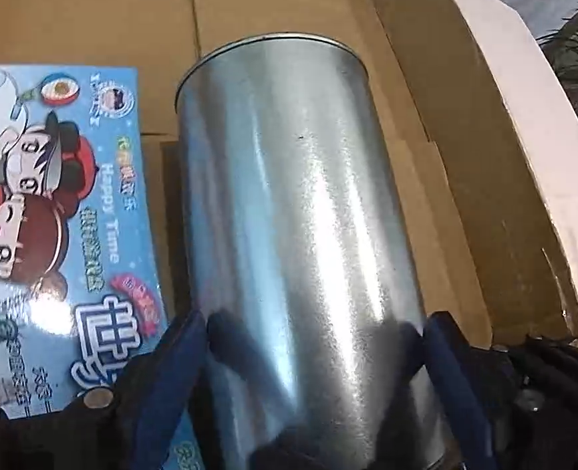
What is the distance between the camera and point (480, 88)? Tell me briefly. Relative to the camera, point (480, 88) sits at a depth of 262 mm.
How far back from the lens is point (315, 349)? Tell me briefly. Looking through the camera, point (315, 349) is about 119 mm away.
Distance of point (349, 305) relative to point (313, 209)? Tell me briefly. The straight-line distance between point (313, 209) and point (349, 305) is 32 mm.
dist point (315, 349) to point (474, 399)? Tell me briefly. As the crow flies, point (315, 349) to point (474, 399) is 49 mm.
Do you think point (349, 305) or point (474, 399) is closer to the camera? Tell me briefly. Weighing point (349, 305) against point (474, 399) for camera distance, the nearer is point (474, 399).
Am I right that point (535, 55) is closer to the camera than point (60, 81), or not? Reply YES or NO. NO
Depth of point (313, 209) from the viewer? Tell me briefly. Point (313, 209) sits 129 mm from the camera.
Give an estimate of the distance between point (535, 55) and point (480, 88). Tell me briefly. Point (480, 88) lies at a distance from point (535, 55) of about 514 mm.
